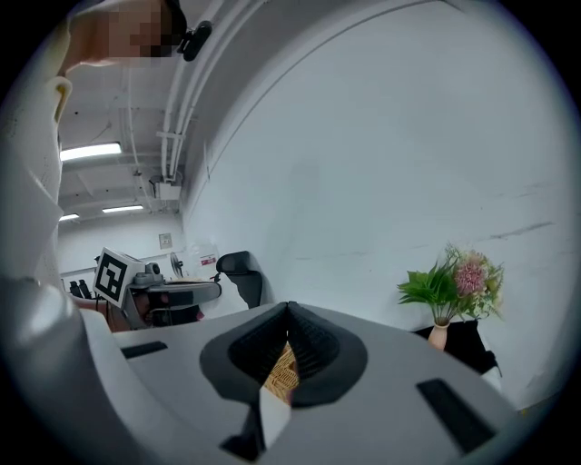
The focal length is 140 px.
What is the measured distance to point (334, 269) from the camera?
528 millimetres

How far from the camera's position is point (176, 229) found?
3954 millimetres

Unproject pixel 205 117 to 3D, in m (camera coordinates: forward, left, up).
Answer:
(1.493, 1.264, 1.772)

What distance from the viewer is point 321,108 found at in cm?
45.6

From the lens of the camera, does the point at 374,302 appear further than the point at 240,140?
No

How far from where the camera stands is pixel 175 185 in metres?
2.39

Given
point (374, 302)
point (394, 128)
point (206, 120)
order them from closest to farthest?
1. point (394, 128)
2. point (374, 302)
3. point (206, 120)

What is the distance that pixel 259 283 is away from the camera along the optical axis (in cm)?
84.5

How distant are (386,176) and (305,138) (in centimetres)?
38.6

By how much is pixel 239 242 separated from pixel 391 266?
3.309 feet

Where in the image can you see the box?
[282, 371]

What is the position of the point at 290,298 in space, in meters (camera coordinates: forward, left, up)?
(0.727, -0.002, -0.352)

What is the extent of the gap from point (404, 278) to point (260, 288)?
0.77 metres

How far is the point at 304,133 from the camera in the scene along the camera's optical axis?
53.7cm

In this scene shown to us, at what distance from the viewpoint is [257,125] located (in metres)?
0.76

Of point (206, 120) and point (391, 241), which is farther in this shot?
point (206, 120)

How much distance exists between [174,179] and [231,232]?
227.1 centimetres

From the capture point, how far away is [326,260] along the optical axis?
0.55m
